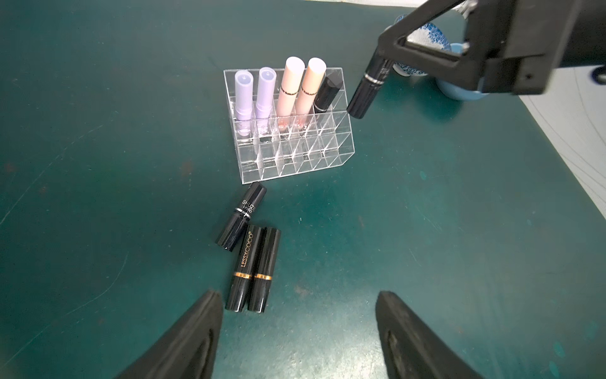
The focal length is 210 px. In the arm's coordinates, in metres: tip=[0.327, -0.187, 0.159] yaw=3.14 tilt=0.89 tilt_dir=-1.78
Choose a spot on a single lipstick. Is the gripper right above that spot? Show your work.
Single lipstick: pixel (241, 218)
Spot straight below the gripper: (267, 290)
Offset right in the image ≈ -0.031 m
Offset up in the image ≈ 0.067 m
Image right, in the arm's axes = (cos(yaw), sin(yaw)) = (cos(3.14), sin(3.14)) = (-1.000, 0.002)
Image up, in the arm's axes = (-sin(yaw), cos(yaw)) = (-0.002, -1.000)
Move = offset right · image right + offset up · image up = -0.031 · (-1.000, 0.002) + 0.067 · (-0.002, -1.000) = (0.031, -0.067) m
New position = tip + move = (0.327, -0.187) + (0.031, -0.067) = (0.358, -0.254) m
Distance to move = √(0.031² + (-0.067)²) = 0.074 m
Lined up (within 0.02 m)? 0.074 ≥ 0.02, so no
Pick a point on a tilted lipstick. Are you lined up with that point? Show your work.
Tilted lipstick: pixel (367, 91)
Spot straight below the gripper: (267, 290)
Offset right in the image ≈ 0.072 m
Offset up in the image ≈ 0.158 m
Image right, in the arm's axes = (cos(yaw), sin(yaw)) = (cos(3.14), sin(3.14)) = (-1.000, 0.002)
Image up, in the arm's axes = (-sin(yaw), cos(yaw)) = (-0.002, -1.000)
Move = offset right · image right + offset up · image up = 0.072 · (-1.000, 0.002) + 0.158 · (-0.002, -1.000) = (-0.072, -0.158) m
New position = tip + move = (0.327, -0.187) + (-0.072, -0.158) = (0.255, -0.345) m
Distance to move = √((-0.072)² + (-0.158)²) = 0.174 m
Lined up (within 0.02 m)? 0.174 ≥ 0.02, so no
